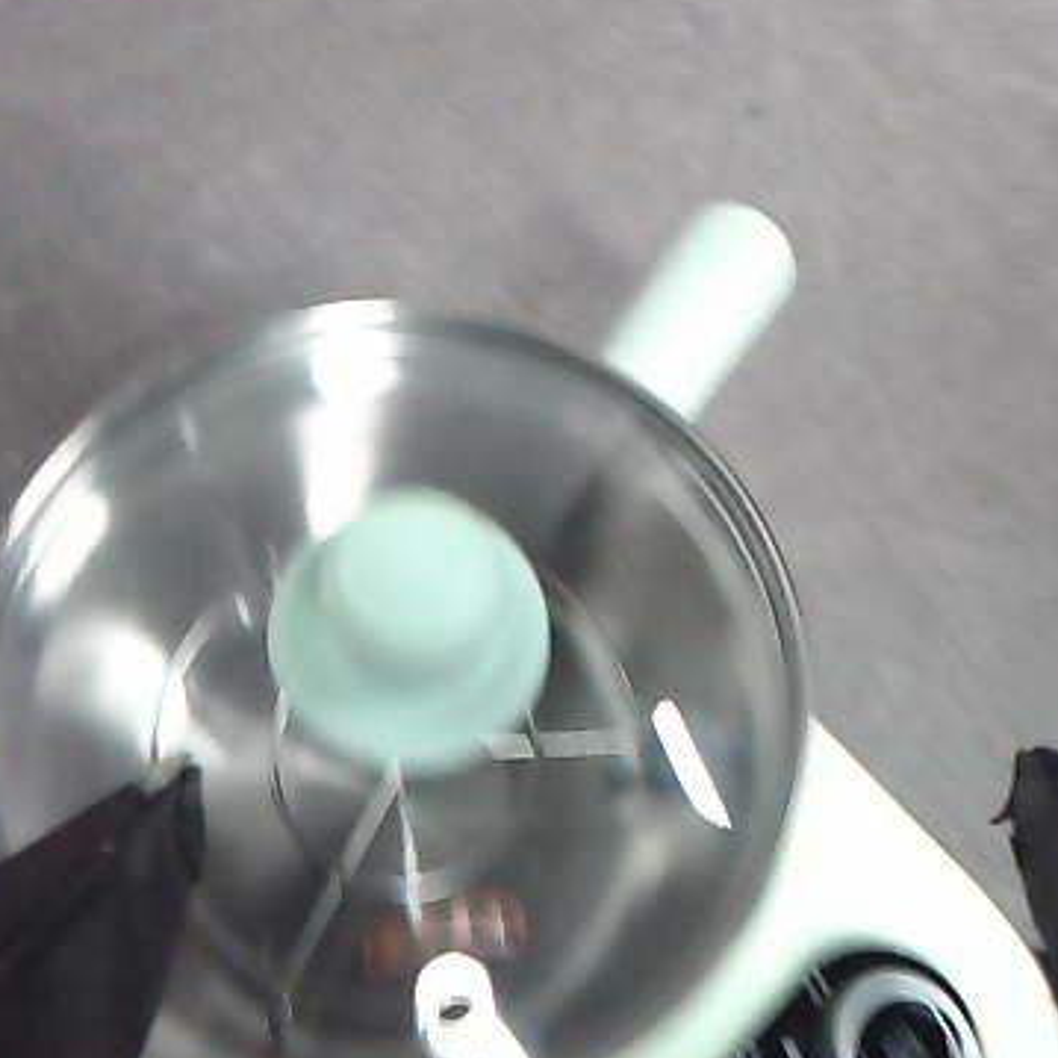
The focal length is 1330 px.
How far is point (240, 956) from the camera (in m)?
0.235
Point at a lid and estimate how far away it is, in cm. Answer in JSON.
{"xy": [452, 608], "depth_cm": 22.2}
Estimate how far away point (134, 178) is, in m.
0.473
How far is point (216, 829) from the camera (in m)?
0.249
